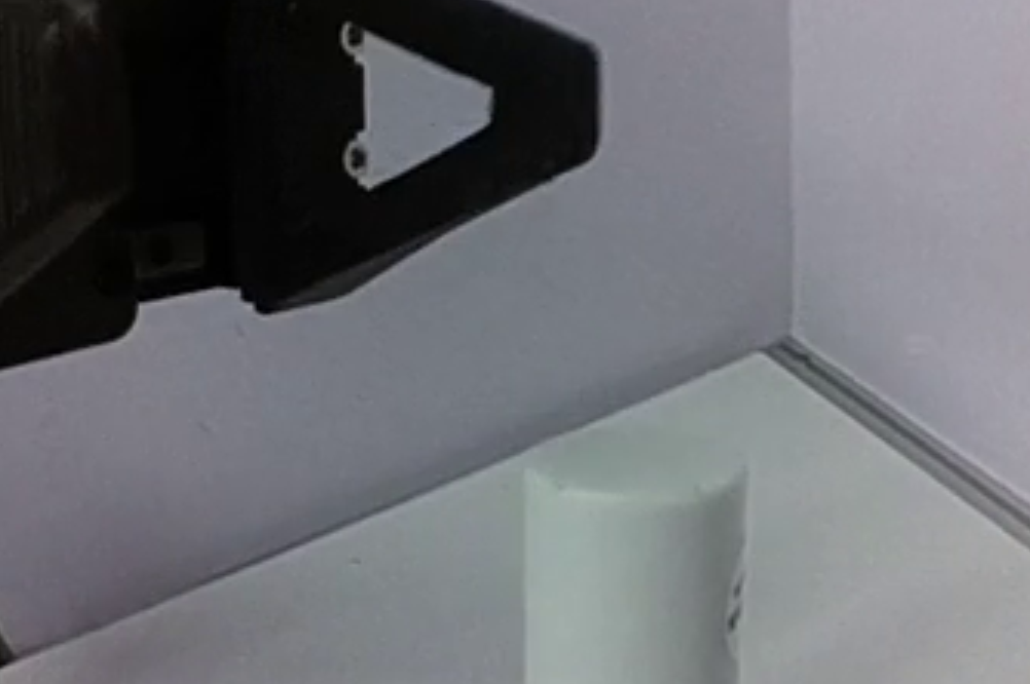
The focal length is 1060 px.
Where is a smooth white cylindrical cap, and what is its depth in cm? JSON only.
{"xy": [633, 509], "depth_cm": 6.7}
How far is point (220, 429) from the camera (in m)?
0.737
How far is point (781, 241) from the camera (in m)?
0.950
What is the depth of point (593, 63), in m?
0.125
